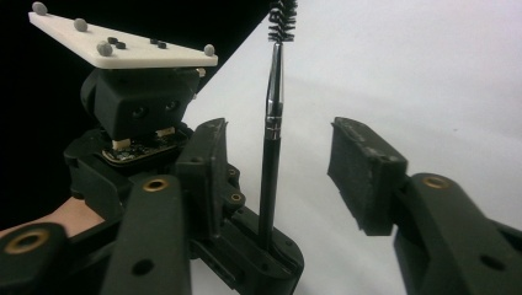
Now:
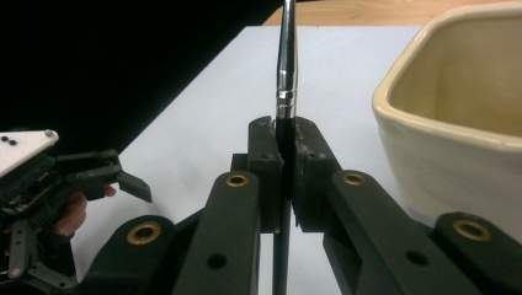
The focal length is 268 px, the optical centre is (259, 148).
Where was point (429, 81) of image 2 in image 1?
out of view
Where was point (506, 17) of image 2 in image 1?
out of view
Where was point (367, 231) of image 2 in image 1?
on the gripper
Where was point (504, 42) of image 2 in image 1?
out of view
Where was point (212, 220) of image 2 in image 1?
on the gripper
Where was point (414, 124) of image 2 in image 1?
out of view
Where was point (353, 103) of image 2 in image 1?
[494, 16]
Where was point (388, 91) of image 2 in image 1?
out of view
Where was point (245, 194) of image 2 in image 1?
on the gripper
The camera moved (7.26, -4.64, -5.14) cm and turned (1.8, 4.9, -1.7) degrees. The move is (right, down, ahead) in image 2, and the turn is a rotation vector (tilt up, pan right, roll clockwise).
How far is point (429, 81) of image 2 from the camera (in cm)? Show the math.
Match in image 1: out of view, so can't triangulate
Estimated depth ≈ 16.5 cm
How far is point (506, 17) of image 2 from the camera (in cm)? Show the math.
Match in image 1: out of view, so can't triangulate
Estimated depth ≈ 12.7 cm
